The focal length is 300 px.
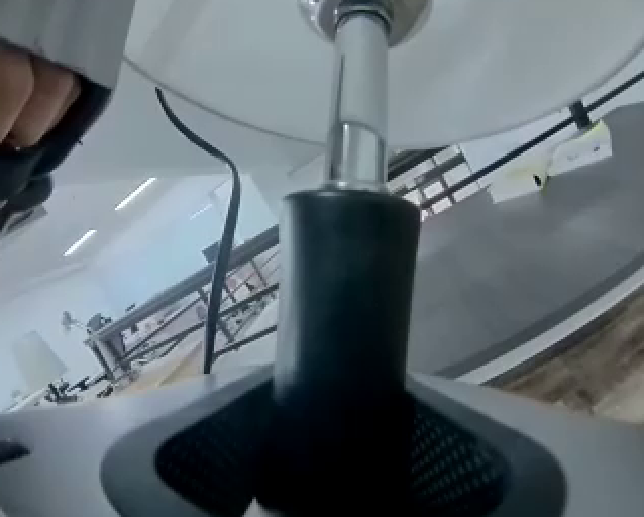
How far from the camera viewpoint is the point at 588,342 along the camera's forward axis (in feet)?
3.241

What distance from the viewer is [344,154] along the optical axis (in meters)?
0.079

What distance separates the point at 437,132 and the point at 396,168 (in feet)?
3.604

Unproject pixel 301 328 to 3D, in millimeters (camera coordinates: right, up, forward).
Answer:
(-5, -18, 77)

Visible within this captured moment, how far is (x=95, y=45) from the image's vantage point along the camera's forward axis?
73mm

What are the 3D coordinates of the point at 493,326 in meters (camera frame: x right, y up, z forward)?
(0.238, -0.101, 0.394)

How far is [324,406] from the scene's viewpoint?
3.02 inches

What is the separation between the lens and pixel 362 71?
80 mm

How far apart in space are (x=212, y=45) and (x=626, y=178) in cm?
75.6

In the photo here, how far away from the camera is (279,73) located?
0.447ft

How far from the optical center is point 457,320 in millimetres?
463

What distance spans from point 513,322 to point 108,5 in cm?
48.3

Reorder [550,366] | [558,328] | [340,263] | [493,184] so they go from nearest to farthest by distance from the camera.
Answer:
[340,263] → [558,328] → [493,184] → [550,366]

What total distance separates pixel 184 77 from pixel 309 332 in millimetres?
143

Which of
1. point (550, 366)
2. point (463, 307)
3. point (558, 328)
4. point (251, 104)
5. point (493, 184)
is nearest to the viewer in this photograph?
point (251, 104)

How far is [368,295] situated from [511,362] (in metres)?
0.397

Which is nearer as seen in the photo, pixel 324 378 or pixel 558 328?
pixel 324 378

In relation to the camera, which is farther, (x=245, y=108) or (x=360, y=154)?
(x=245, y=108)

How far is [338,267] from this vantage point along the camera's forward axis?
7.3cm

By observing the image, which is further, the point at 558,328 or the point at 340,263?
the point at 558,328

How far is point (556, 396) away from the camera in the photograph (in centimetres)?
91.1

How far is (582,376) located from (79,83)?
1419 mm

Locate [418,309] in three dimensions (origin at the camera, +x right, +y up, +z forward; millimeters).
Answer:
(183, -101, 566)
